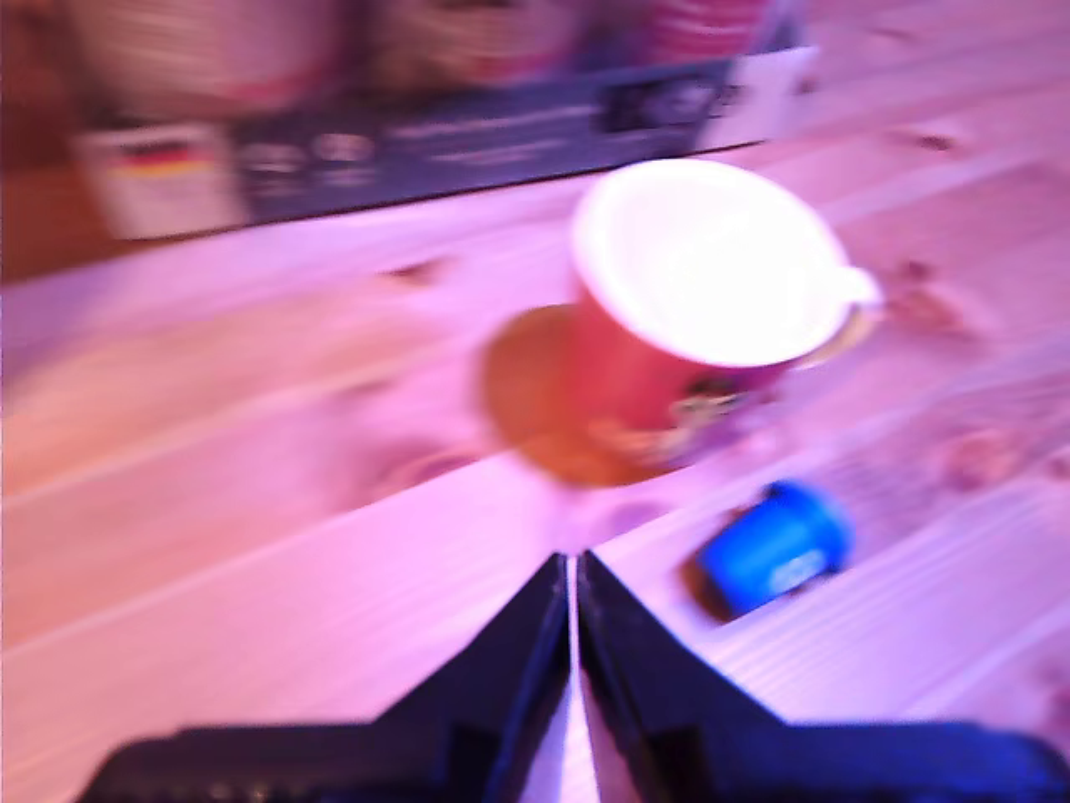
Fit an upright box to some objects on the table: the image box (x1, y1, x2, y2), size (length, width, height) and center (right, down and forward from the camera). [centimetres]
red mug: [567, 159, 883, 467], [9.6, 8.5, 8.5], [5.5, -2.6, 27.3] cm
blue plastic bottle cap: [697, 480, 853, 616], [4.7, 3.3, 3.3], [7.9, 5.3, 25.9] cm

